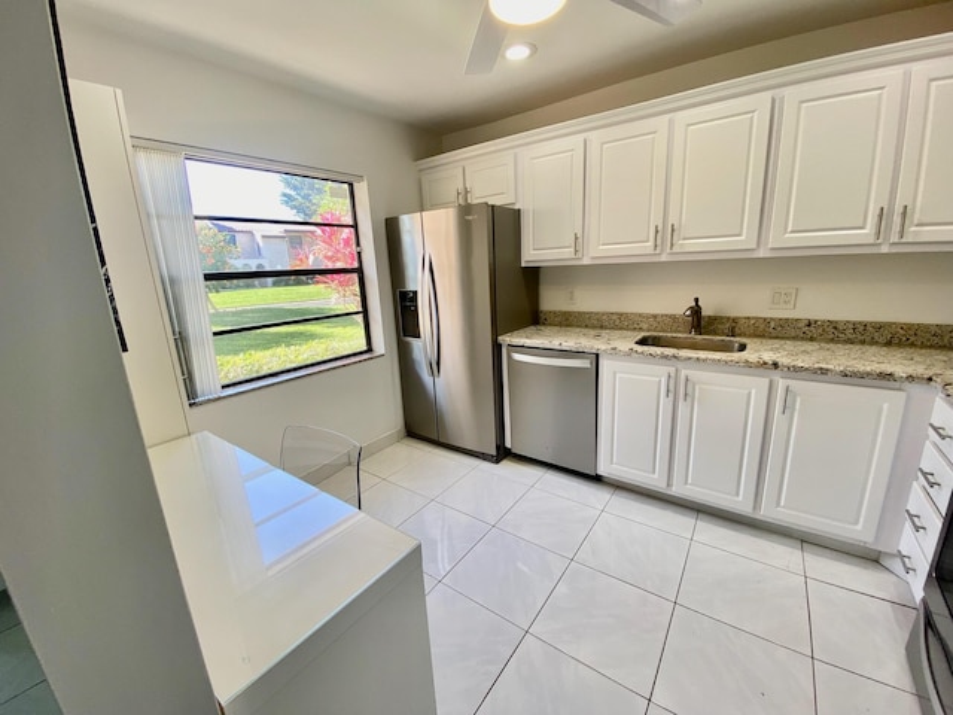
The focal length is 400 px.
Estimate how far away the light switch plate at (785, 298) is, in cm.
227.1
